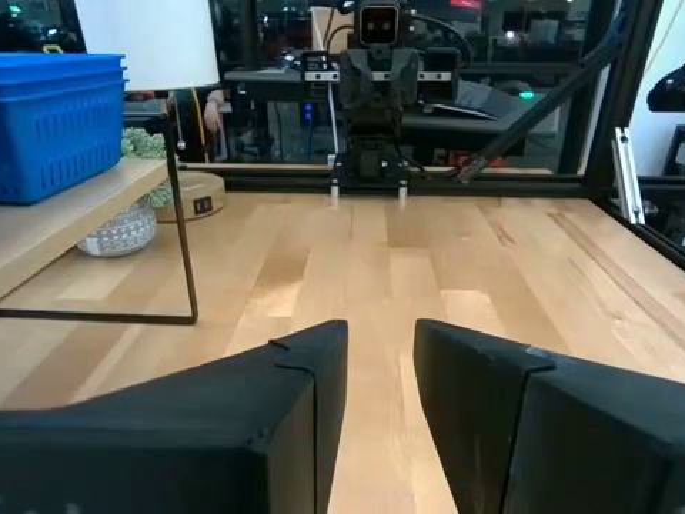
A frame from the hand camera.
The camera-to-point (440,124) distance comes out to 116.2 cm.
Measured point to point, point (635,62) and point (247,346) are 76.1 cm apart.
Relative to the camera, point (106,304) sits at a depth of 48.8 cm.
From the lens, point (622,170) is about 75.8 cm away.
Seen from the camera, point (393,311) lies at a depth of 48.2 cm.
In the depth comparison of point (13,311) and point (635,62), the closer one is point (13,311).
